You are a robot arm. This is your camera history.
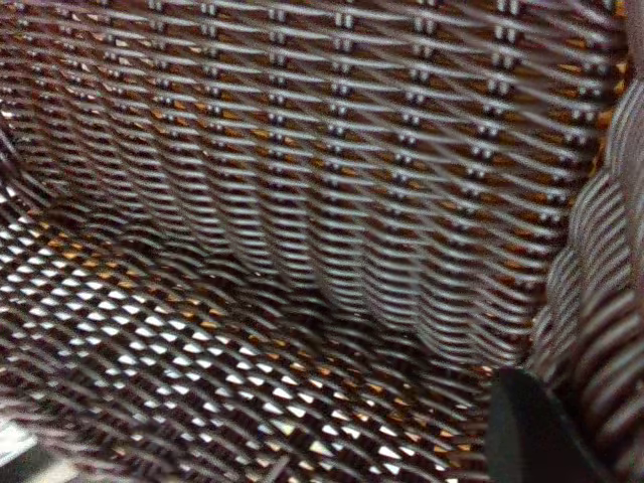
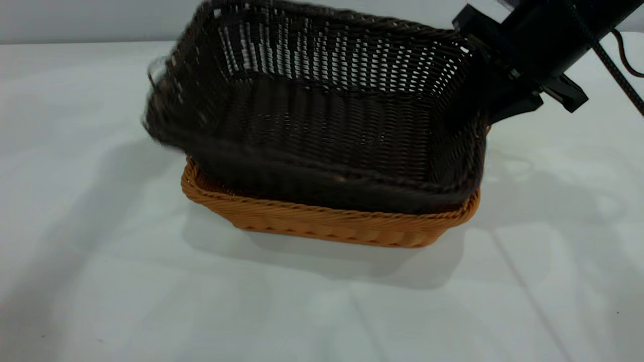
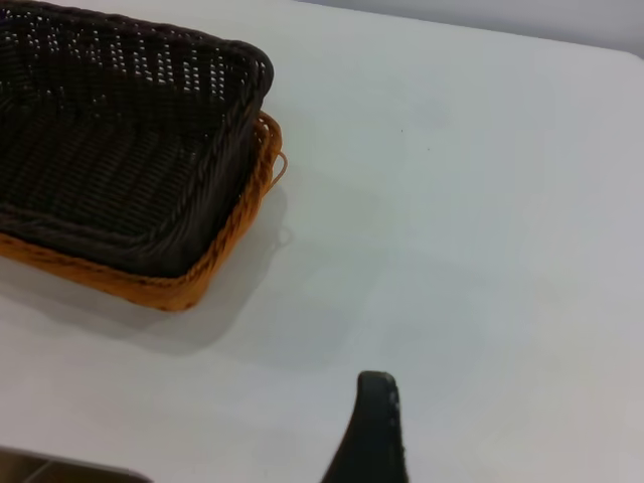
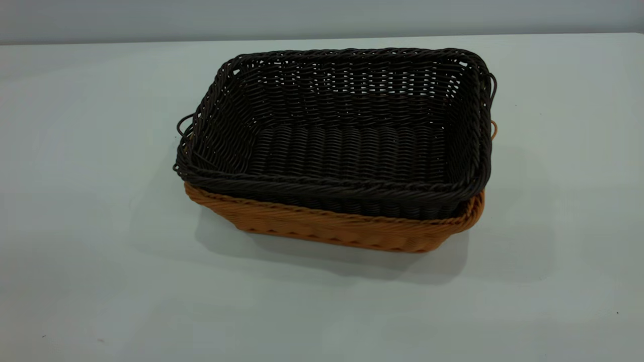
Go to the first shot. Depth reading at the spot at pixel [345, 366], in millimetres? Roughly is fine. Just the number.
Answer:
228
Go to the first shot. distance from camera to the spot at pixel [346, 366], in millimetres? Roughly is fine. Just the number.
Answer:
228
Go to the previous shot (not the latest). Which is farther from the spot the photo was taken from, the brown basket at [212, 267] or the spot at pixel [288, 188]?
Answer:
spot at pixel [288, 188]
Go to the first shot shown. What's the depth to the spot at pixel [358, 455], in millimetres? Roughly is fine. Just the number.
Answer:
202
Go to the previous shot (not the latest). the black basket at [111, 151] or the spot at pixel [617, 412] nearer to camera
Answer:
spot at pixel [617, 412]
